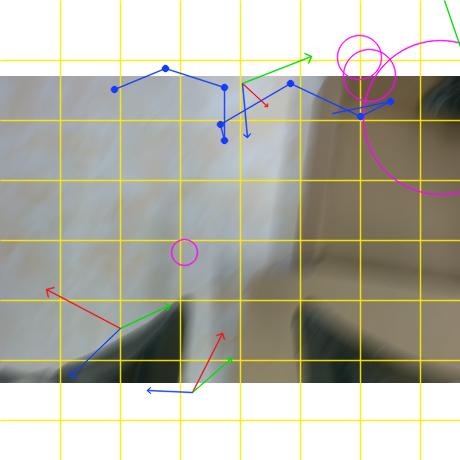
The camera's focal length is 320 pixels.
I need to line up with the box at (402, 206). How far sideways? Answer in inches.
right 6.6
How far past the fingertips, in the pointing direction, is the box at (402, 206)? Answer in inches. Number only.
7.6
